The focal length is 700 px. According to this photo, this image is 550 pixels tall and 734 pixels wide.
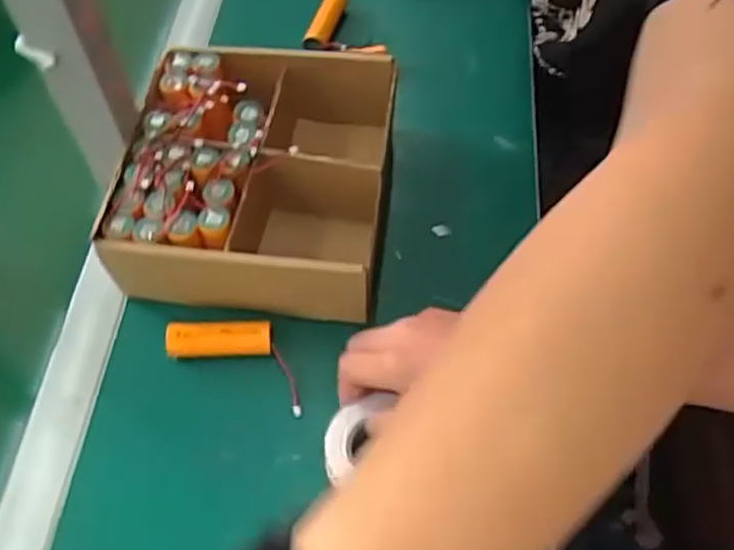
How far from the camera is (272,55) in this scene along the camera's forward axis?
52.9 cm

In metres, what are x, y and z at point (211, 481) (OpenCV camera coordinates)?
(-0.100, 0.132, 0.447)

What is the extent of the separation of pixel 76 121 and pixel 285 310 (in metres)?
0.19

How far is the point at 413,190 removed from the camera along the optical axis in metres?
0.55

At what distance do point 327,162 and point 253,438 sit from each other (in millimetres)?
192

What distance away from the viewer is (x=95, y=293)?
1.475ft

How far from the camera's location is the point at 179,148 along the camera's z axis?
48.2 cm

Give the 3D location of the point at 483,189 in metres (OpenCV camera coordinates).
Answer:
(0.091, -0.068, 0.569)

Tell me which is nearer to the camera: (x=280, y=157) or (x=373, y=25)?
(x=280, y=157)

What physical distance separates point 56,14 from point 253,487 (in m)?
0.31

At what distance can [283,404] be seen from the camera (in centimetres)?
46.7

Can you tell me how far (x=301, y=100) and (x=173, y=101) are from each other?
0.11 m

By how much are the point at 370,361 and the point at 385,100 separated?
0.24m

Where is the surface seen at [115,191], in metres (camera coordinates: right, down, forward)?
(-0.174, -0.058, 0.468)

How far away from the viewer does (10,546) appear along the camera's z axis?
16.25 inches

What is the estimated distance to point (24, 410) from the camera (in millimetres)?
976

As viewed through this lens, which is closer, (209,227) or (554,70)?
(209,227)

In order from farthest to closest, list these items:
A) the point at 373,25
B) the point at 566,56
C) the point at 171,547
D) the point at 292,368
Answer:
the point at 373,25 → the point at 566,56 → the point at 292,368 → the point at 171,547

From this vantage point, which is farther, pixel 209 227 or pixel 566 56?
pixel 566 56

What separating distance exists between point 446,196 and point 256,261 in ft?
0.61

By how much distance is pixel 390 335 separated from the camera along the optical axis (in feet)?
1.38

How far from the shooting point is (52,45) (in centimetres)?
40.7

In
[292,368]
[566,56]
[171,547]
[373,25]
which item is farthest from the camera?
[373,25]
